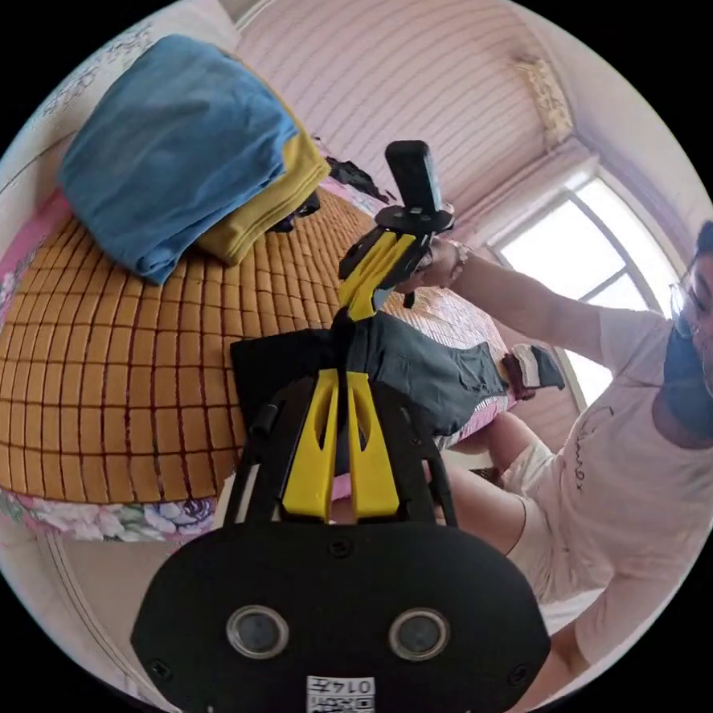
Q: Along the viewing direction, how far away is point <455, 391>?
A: 22.8 inches
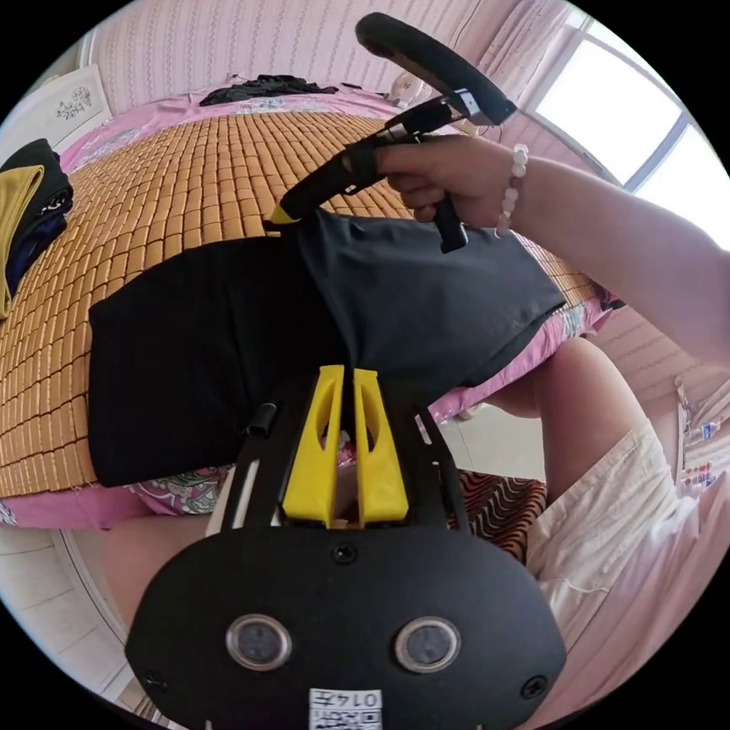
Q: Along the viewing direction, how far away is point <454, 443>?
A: 36.5 inches
